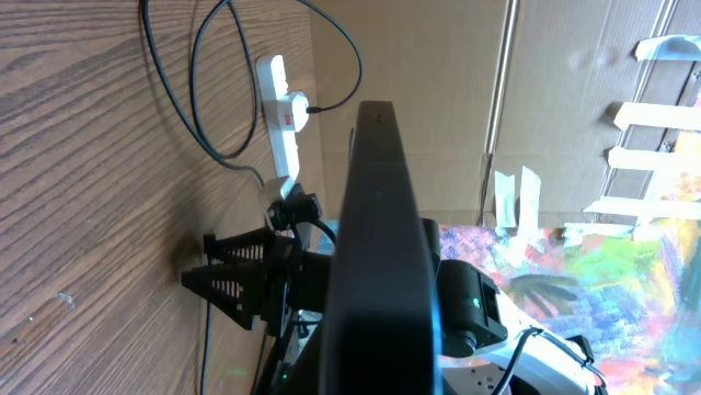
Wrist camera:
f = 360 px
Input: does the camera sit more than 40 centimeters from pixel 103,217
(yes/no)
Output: No
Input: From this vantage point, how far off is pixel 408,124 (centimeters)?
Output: 88.3 centimeters
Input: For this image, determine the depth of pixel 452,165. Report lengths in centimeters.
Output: 92.4 centimeters
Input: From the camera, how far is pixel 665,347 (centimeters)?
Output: 115.9 centimeters
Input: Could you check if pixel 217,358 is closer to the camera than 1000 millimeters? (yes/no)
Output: Yes
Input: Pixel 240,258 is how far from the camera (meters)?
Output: 0.366 meters
